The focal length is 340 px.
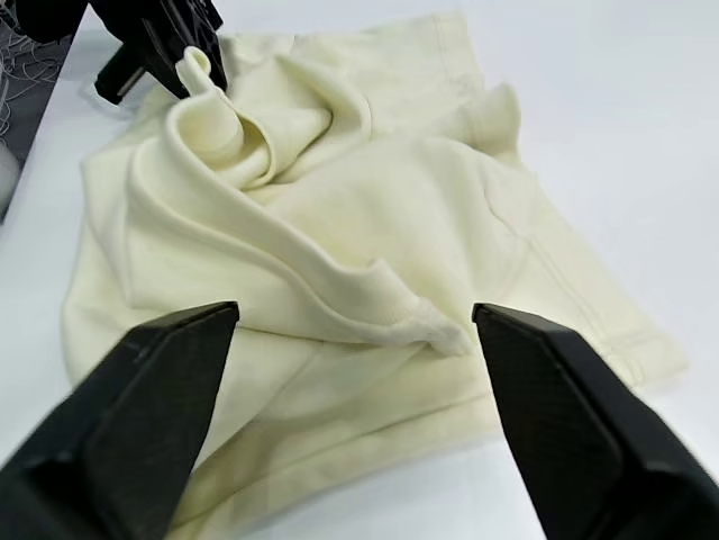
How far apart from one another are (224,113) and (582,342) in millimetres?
153

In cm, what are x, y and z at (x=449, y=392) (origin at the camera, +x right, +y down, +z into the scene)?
(3.1, 3.5, 11.6)

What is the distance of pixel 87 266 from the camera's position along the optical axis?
150 mm

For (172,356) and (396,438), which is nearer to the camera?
(172,356)

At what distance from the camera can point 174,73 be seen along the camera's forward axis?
171mm

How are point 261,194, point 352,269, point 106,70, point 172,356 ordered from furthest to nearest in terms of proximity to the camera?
point 106,70 > point 261,194 > point 352,269 > point 172,356

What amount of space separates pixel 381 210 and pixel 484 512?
0.104 m

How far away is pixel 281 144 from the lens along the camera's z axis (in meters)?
0.161

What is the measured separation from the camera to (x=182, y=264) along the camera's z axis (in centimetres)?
13.0

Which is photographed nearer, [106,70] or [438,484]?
[438,484]

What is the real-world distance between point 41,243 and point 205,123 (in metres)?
0.116

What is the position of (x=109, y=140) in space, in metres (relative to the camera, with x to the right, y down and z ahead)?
(-0.157, -0.094, 0.214)

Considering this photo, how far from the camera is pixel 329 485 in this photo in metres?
0.111

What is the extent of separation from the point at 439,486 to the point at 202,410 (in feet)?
0.249

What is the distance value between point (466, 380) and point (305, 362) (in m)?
0.056

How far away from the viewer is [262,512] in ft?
0.357

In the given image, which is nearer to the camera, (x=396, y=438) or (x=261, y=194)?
(x=396, y=438)

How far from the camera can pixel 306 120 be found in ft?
0.573

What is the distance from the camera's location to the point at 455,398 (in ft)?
0.381

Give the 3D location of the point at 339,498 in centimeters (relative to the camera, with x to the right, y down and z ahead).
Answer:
(-0.6, 6.6, 10.8)

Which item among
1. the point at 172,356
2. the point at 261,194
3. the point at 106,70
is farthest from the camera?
the point at 106,70

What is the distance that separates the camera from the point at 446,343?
0.115 metres

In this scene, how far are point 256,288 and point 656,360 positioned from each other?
144 mm
